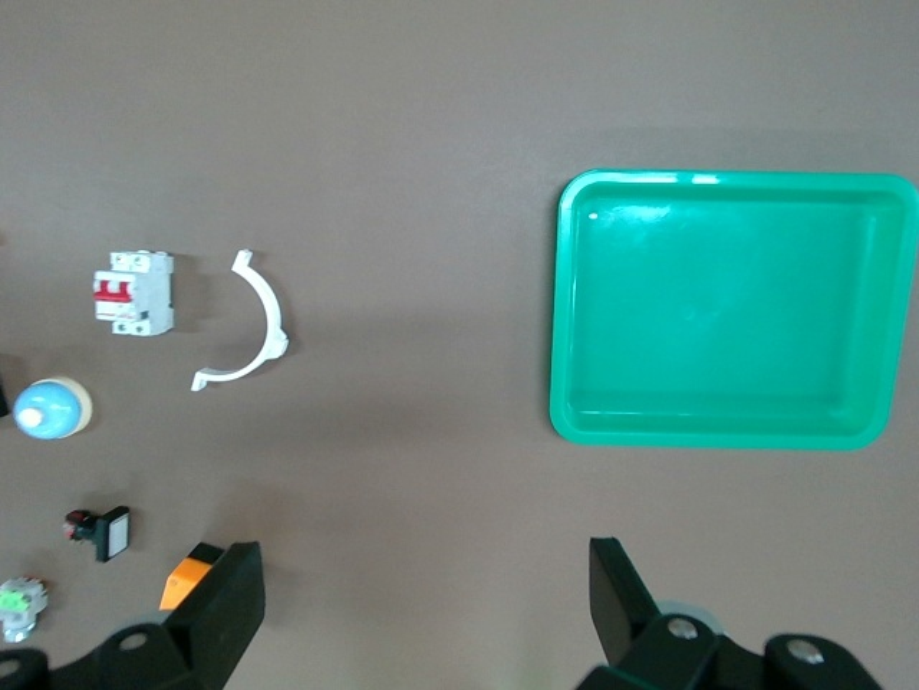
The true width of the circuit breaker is 7 cm.
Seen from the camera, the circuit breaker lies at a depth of 50 cm.
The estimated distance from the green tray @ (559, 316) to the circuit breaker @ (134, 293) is 39 cm.
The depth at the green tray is 53 cm.
